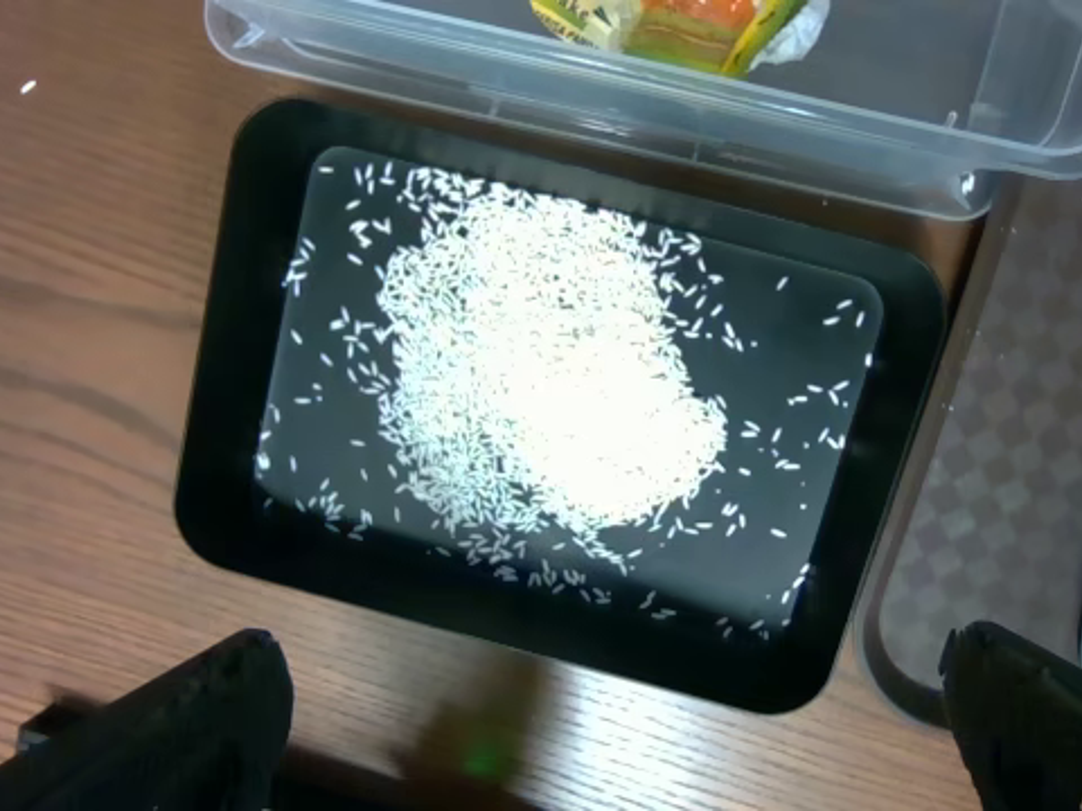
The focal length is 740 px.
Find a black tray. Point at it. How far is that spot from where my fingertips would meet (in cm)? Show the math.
Where the fingertips would meet: pixel (602, 665), depth ~ 9.5 cm
Black tray: pixel (751, 667), depth ~ 31.8 cm
Ahead = object depth - fingertip depth = 31.8 - 9.5 = 22.3 cm
Right of the fingertips ~ 6.3 cm
Down from the fingertips ~ 8.0 cm
Straight-line distance = sqrt(ahead**2 + right**2 + down**2) = sqrt(22.3**2 + 6.3**2 + 8.0**2) = 24.5 cm
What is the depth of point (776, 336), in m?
0.305
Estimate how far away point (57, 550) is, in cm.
34.2
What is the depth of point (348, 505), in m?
0.328
